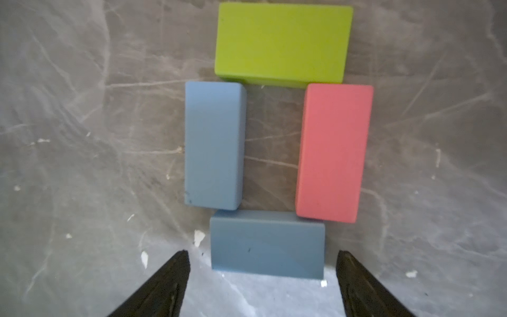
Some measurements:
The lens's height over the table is 10 cm.
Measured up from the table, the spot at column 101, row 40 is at 0 cm.
